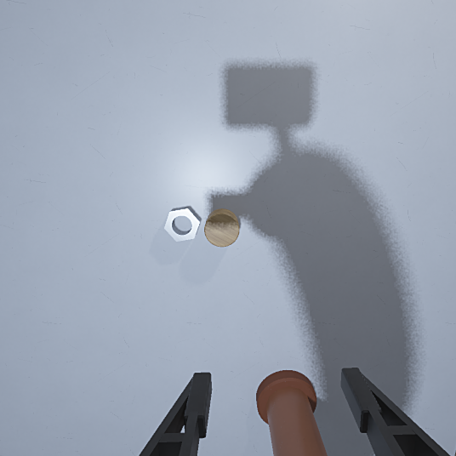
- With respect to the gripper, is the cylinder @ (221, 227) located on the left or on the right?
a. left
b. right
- a
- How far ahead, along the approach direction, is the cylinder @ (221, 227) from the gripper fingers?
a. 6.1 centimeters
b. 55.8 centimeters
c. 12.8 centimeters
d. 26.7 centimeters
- d
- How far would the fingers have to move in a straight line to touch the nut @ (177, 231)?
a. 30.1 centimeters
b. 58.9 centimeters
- a
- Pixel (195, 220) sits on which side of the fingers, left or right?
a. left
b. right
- a
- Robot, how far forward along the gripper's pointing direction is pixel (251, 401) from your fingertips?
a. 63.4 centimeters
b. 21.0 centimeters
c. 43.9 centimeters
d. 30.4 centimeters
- d
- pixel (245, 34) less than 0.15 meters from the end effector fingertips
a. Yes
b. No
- b
